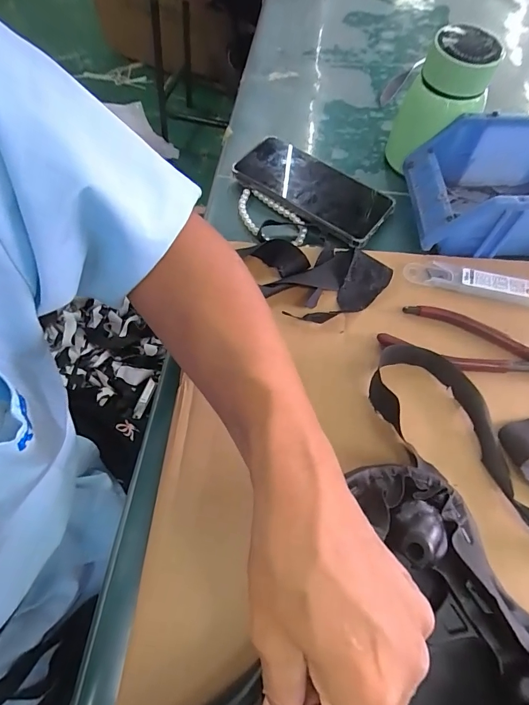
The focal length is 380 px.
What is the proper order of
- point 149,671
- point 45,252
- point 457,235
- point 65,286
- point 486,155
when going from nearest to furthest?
point 45,252, point 65,286, point 149,671, point 457,235, point 486,155

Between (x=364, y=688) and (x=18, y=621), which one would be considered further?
(x=18, y=621)

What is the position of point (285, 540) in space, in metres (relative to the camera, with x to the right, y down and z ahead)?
(0.008, 0.074, 0.148)

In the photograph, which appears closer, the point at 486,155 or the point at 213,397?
the point at 213,397

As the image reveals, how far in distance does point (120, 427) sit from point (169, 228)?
311mm

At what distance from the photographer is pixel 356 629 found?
136 millimetres

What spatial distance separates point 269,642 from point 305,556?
4.0cm

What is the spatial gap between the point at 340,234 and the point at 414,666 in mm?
329

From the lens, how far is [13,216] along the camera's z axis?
16.0 centimetres

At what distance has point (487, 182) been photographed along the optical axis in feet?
1.396

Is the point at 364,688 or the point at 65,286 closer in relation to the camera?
the point at 364,688

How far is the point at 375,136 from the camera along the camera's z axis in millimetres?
475

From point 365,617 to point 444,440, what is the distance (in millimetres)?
177

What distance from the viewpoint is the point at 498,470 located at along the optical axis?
0.867ft

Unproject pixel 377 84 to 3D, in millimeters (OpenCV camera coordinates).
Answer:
(163, -386, 545)

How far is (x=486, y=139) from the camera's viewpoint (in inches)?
14.88

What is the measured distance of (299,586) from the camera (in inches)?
5.59

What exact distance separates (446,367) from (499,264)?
5.40 inches

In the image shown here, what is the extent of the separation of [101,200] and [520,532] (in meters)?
0.320

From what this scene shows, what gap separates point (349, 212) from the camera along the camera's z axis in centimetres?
38.2

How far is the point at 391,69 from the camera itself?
0.552m

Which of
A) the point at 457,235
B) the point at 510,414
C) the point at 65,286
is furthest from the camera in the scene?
the point at 457,235

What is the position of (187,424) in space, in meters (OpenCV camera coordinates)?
(-0.058, 0.055, 0.288)
